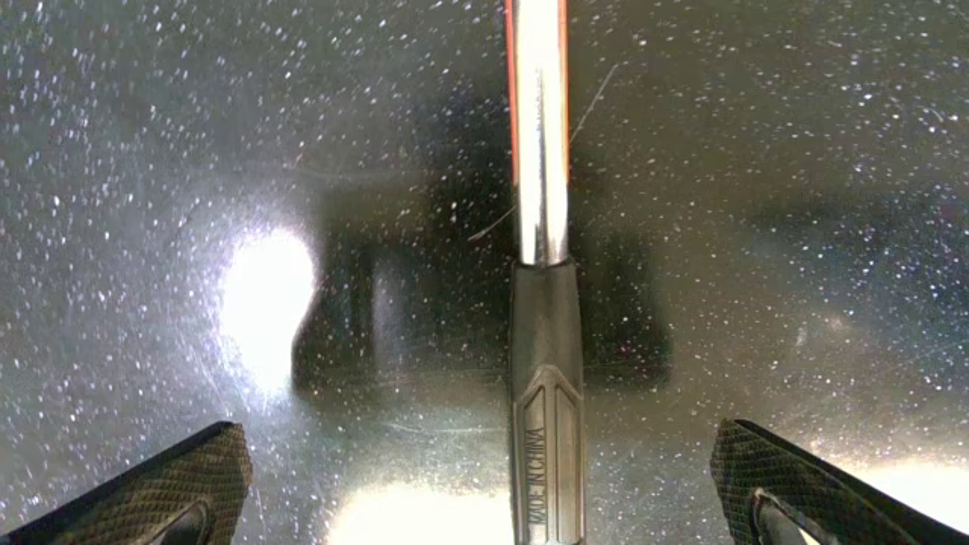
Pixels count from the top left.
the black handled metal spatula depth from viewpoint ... 9.8 centimetres
